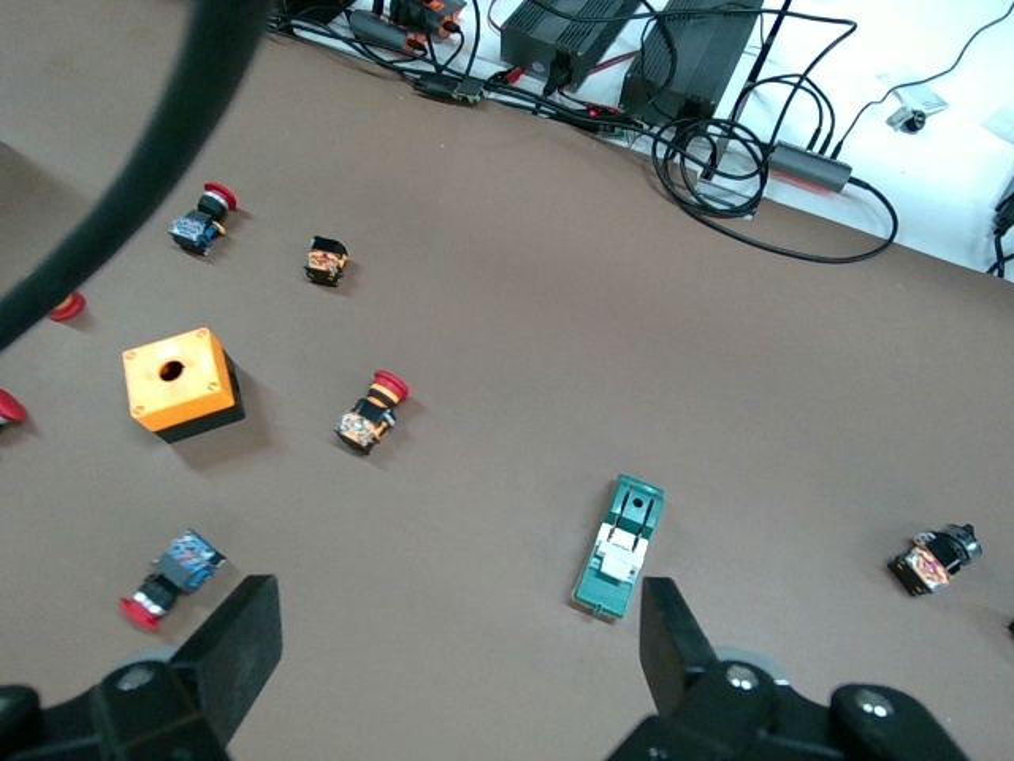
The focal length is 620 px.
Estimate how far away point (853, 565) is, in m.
0.555
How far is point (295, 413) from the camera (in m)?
0.608
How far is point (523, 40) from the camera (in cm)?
80.8
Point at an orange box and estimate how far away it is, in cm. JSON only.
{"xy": [181, 376], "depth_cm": 55.2}
